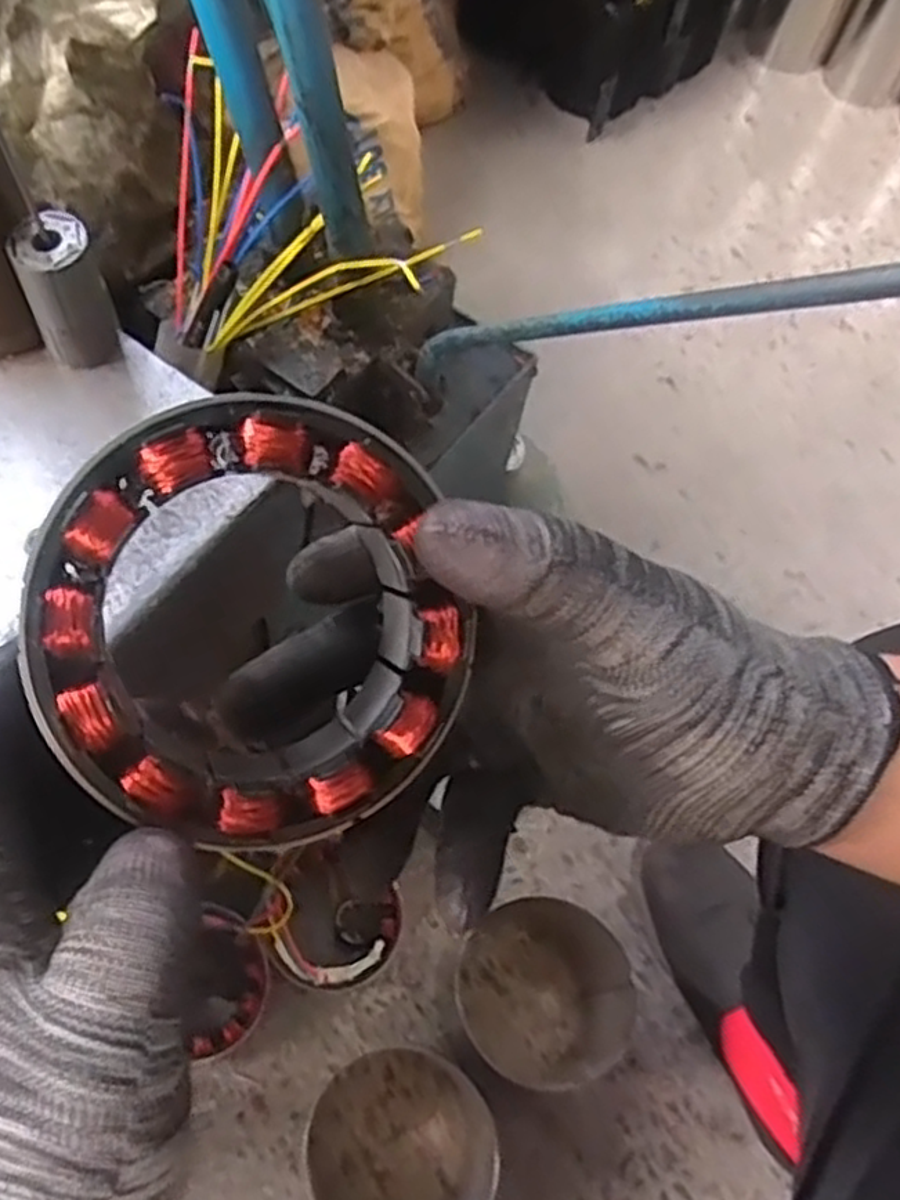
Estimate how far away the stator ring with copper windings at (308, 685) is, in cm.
24.6
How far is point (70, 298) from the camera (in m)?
0.45
